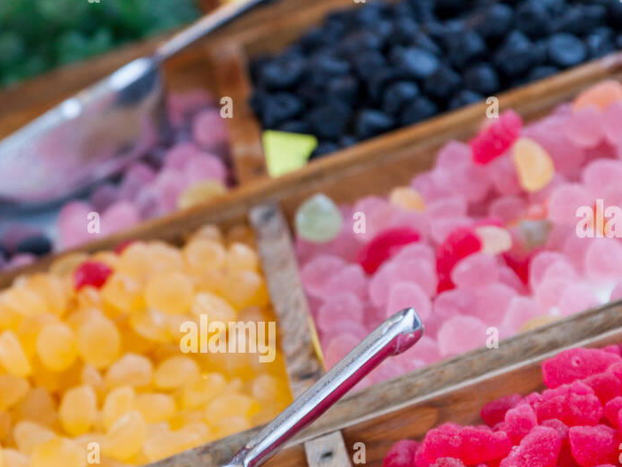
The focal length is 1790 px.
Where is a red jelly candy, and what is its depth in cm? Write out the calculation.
Location: (462, 444)
Edges: (419, 447), (509, 442)
Apparent size = sqrt((509 - 419)**2 + (447 - 442)**2) = 90 px
Actual size ~ 3.2 cm
Depth = focal length * actual size / apparent size = 1790 * 3.2 / 90 = 63.6 cm
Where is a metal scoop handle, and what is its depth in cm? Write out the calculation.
Location: (335, 384)
Edges: (241, 463), (416, 315)
Apparent size = sqrt((416 - 241)**2 + (463 - 315)**2) = 229 px
Actual size ~ 8.3 cm
Depth = focal length * actual size / apparent size = 1790 * 8.3 / 229 = 64.9 cm
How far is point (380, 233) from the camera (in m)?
0.801
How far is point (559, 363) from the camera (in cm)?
66.3
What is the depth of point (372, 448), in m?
0.688
